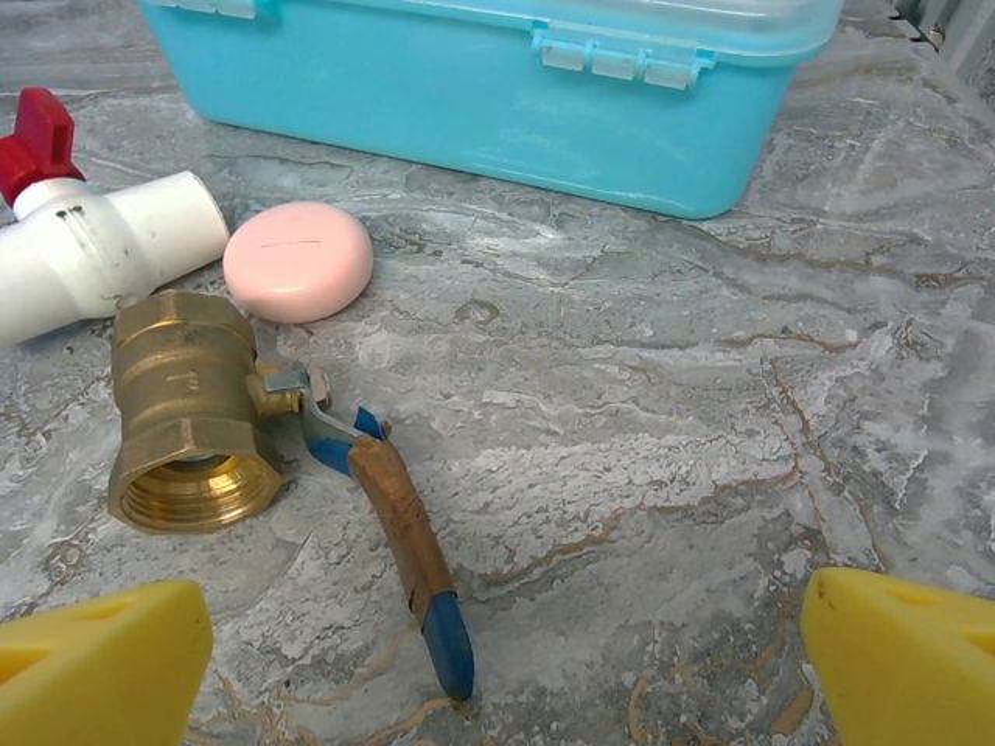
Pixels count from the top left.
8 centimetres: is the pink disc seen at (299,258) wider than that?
No
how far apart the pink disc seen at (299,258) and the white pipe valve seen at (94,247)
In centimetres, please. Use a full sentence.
As the crow flies, the pink disc seen at (299,258) to the white pipe valve seen at (94,247) is 6.0 centimetres.
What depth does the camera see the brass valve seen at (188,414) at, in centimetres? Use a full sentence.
The estimated depth of the brass valve seen at (188,414) from the camera is 14.5 centimetres.
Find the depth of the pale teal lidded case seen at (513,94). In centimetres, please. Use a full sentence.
Looking through the camera, the pale teal lidded case seen at (513,94) is about 21.2 centimetres away.
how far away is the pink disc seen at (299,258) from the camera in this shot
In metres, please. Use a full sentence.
The camera sees the pink disc seen at (299,258) at a depth of 0.196 metres.
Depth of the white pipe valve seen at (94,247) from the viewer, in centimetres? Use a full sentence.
The white pipe valve seen at (94,247) is at a depth of 18.2 centimetres.
